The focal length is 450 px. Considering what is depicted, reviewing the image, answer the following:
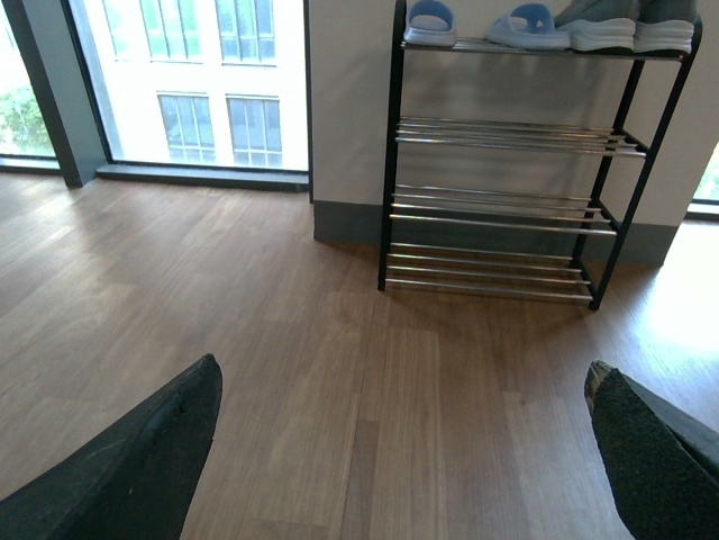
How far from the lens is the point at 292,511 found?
0.603 metres

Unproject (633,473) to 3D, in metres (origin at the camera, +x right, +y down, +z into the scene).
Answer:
(0.051, 0.037, 0.082)

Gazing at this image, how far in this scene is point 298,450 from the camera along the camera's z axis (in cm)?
68.0

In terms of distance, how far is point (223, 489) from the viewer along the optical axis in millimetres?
626

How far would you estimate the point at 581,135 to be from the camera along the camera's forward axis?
947 mm

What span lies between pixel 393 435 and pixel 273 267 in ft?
1.857

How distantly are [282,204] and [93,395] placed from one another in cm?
83.4

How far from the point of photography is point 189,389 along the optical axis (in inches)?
3.39

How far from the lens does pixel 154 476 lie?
2.90 inches

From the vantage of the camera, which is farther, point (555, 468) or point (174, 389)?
point (555, 468)

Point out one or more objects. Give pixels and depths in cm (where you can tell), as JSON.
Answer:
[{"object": "grey sneakers", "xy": [629, 25], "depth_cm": 68.3}, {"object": "shoe rack", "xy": [502, 207]}, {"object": "pale blue slide sandals", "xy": [526, 38], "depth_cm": 76.7}]

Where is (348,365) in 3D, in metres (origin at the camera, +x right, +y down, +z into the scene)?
(-0.017, 0.166, 0.832)

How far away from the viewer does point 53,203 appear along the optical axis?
1441 mm

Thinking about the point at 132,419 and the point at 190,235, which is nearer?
the point at 132,419

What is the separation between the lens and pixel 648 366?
0.826 meters

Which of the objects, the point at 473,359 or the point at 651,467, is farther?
the point at 473,359

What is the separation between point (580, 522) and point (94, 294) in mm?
1024

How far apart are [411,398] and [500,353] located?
21.2 centimetres
